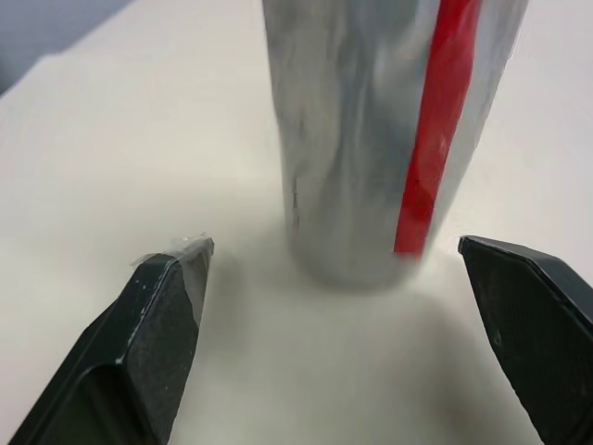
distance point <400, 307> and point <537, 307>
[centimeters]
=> 3.8 cm
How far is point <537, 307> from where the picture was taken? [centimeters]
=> 6.7 cm
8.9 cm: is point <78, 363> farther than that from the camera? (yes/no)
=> no
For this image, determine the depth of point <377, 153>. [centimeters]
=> 6.7 cm
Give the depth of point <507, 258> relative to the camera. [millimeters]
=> 77 mm
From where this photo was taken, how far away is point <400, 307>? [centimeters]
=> 10.0 cm
